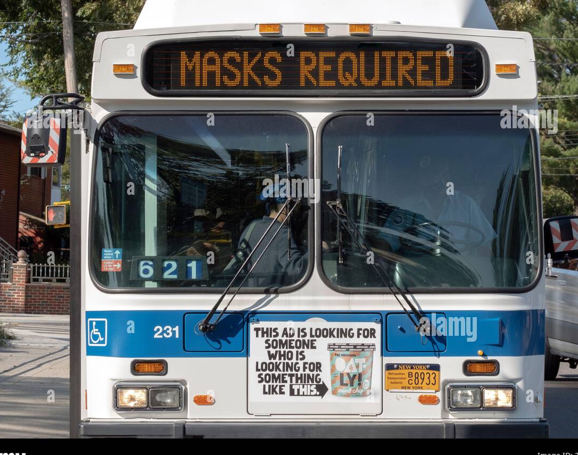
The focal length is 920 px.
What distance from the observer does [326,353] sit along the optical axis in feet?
17.0

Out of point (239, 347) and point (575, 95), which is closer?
point (239, 347)

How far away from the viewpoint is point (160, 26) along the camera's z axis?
6084 millimetres

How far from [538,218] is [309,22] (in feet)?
5.98

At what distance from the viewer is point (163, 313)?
5197mm

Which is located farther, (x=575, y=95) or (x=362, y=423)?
(x=575, y=95)

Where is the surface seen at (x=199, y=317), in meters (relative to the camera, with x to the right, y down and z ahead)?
(-0.51, 0.51, 5.20)

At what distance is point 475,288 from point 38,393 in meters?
6.70

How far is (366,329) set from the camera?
5184 millimetres

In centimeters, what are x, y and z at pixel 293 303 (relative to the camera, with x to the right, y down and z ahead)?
(3, 43, 520)

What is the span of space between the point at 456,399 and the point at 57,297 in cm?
1961

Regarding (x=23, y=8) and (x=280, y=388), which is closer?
(x=280, y=388)

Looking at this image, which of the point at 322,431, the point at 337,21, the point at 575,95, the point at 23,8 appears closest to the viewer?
the point at 322,431

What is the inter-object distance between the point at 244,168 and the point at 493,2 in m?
19.4

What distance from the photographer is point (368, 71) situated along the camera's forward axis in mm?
5322

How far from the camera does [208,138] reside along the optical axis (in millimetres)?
5326

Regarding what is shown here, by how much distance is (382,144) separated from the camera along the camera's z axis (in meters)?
5.32

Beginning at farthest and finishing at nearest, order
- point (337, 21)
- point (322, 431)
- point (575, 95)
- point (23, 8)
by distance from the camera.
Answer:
point (575, 95) → point (23, 8) → point (337, 21) → point (322, 431)

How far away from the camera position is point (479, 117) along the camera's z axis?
210 inches

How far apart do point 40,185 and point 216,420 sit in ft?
116

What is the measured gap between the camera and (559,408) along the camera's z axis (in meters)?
10.2

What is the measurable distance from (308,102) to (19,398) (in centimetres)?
619

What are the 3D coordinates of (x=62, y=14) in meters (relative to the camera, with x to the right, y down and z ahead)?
(-6.43, -6.04, 25.91)
